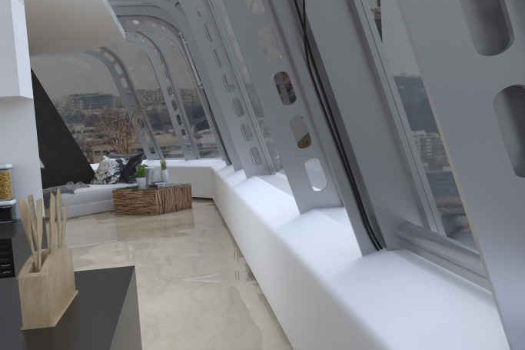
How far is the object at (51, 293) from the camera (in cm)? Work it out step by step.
Edges: (47, 248), (47, 327)
Actual size ≈ 20.0 cm
Size in pixels = 327 − 248 = 79 px
Focal length ≈ 680 px
Distance from the camera = focal length × actual size ÷ size in pixels = 680 × 20.0 ÷ 79 = 172.2 cm
